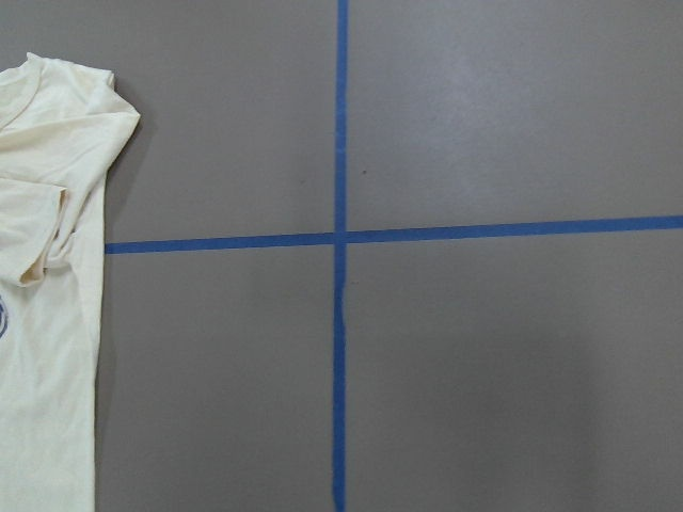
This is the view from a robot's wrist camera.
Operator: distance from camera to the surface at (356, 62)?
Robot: Looking through the camera, the surface at (356, 62) is about 44.4 cm away.
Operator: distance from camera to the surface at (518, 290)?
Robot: Looking through the camera, the surface at (518, 290) is about 36.9 cm away.
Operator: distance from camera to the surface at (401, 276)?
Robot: Looking through the camera, the surface at (401, 276) is about 38.7 cm away.
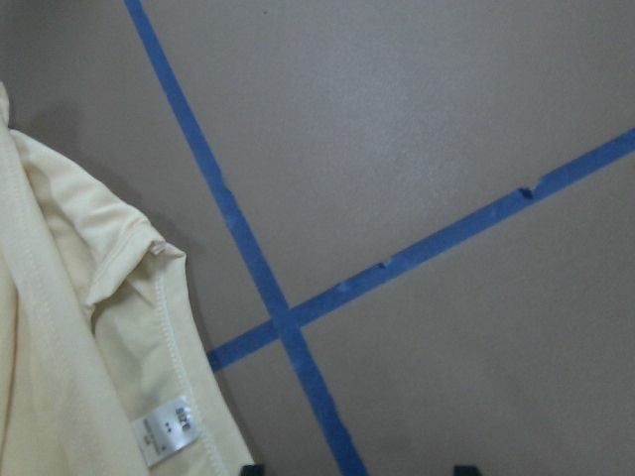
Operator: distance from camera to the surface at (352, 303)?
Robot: Looking through the camera, the surface at (352, 303) is about 20.8 cm away.
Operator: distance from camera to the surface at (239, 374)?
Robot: Looking through the camera, the surface at (239, 374) is about 20.5 cm away.
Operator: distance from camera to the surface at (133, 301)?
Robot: Looking through the camera, the surface at (133, 301) is about 22.9 cm away.
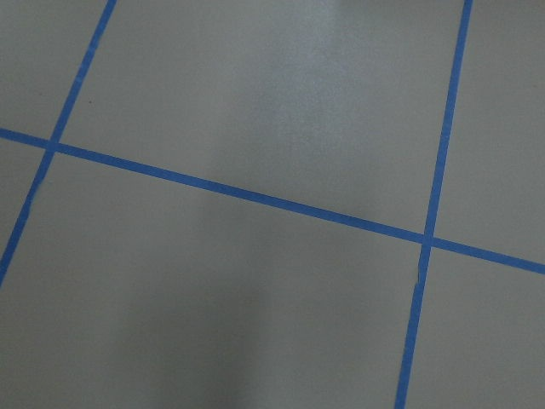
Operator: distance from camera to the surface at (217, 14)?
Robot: Looking through the camera, the surface at (217, 14) is about 45.0 cm away.
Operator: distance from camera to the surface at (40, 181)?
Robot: Looking through the camera, the surface at (40, 181) is about 40.1 cm away.
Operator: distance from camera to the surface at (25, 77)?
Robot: Looking through the camera, the surface at (25, 77) is about 42.4 cm away.
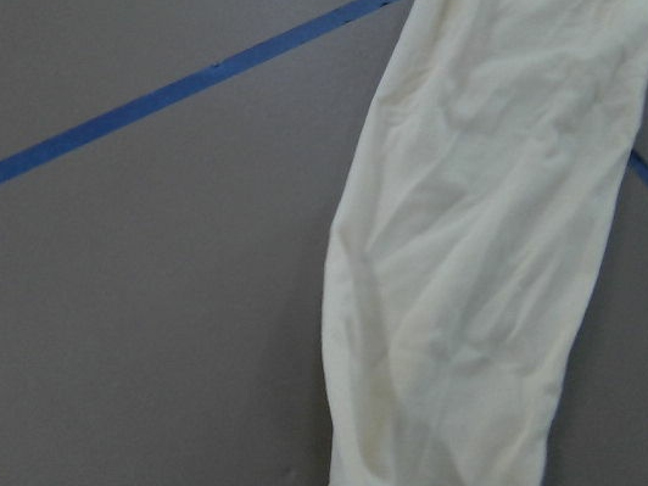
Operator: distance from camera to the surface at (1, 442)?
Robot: Looking through the camera, the surface at (1, 442) is about 18.8 cm away.
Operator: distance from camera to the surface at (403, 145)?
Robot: Looking through the camera, the surface at (403, 145) is about 23.7 cm away.
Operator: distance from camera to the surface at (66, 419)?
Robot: Looking through the camera, the surface at (66, 419) is about 19.2 cm away.
